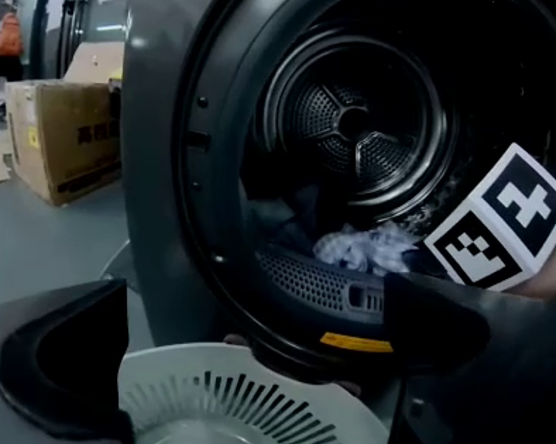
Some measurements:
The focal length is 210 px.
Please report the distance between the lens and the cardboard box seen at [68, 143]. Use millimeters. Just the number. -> 555
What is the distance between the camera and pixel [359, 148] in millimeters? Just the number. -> 568
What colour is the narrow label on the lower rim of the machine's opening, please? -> The label is yellow-orange.
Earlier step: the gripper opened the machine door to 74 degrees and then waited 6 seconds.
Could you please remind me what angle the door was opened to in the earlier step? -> 74 degrees
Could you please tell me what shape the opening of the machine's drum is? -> Round
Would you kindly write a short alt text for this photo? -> A gripper's view into an open laundry machine with some fabric inside and a slotted basket below.
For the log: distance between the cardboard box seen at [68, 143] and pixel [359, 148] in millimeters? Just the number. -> 1036
